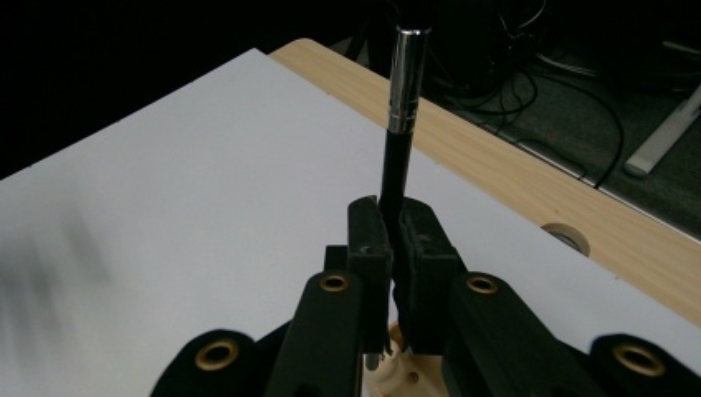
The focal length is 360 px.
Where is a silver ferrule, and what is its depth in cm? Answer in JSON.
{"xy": [412, 38], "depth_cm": 7.1}
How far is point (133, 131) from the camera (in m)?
0.523
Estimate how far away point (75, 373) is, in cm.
32.0
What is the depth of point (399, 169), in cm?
9.1
